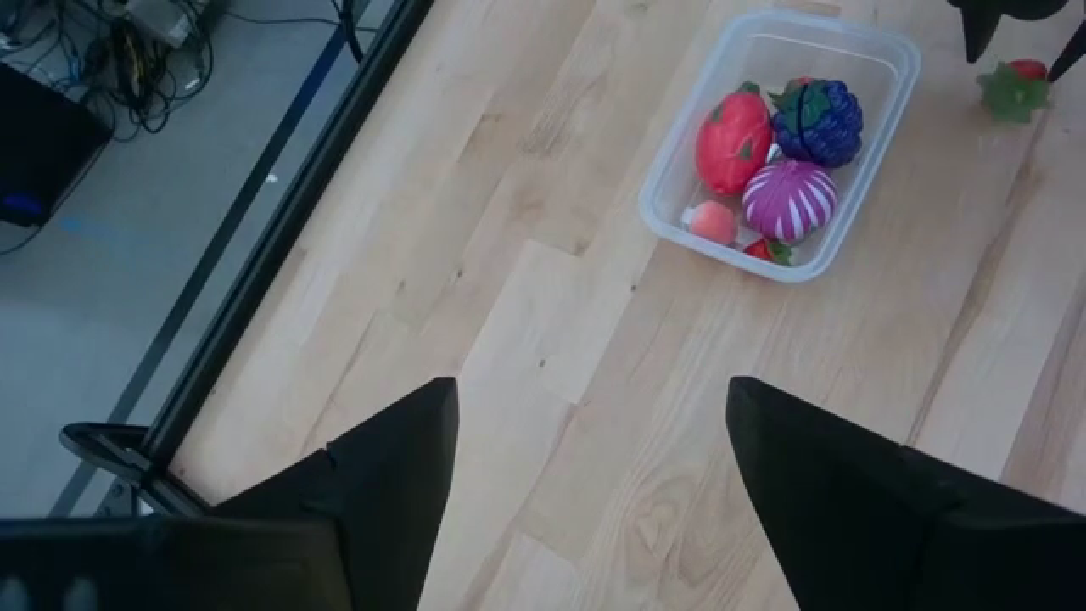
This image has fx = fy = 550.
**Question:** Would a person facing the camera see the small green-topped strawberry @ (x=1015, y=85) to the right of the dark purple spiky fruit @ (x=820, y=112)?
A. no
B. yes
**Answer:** A

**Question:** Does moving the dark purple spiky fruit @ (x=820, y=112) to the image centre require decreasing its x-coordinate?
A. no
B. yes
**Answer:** B

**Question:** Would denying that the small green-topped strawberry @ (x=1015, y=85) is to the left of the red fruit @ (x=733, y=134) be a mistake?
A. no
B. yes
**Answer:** A

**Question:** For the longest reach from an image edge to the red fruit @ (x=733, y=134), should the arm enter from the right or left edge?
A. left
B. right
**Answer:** A

